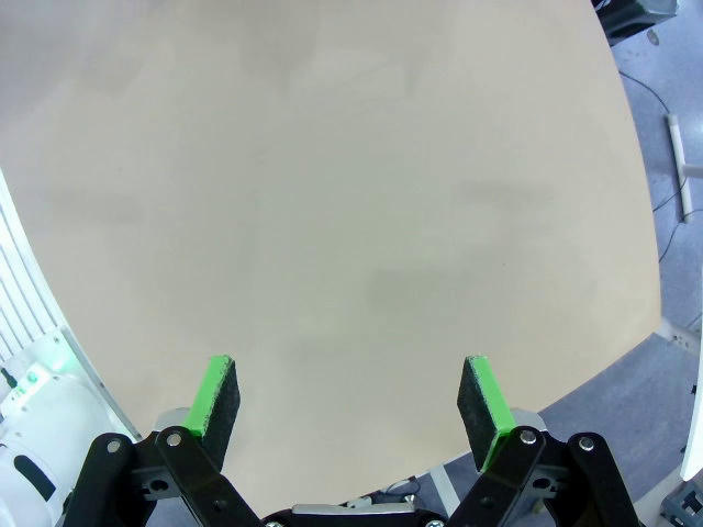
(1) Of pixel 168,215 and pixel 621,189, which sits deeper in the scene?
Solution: Pixel 621,189.
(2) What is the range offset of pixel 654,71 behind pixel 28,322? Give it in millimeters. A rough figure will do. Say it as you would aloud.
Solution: Seven hundred eighty-four millimetres.
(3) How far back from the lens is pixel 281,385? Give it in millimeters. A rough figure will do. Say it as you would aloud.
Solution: Three hundred forty millimetres.
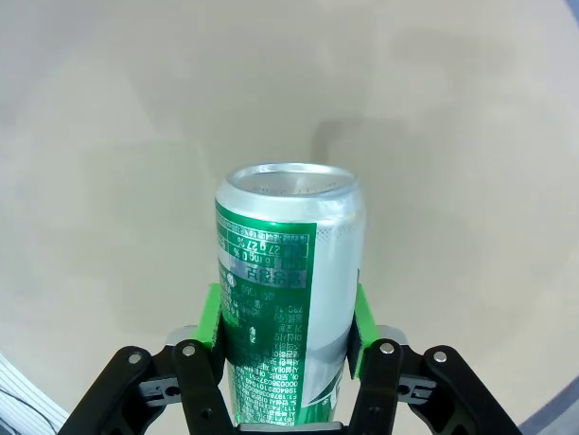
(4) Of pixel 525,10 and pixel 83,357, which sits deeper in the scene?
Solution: Pixel 83,357.
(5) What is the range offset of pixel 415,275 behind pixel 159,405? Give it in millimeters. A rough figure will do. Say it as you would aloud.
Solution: One hundred thirty millimetres.
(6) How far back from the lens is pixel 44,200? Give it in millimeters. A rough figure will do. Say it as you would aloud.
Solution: One hundred ninety-seven millimetres.
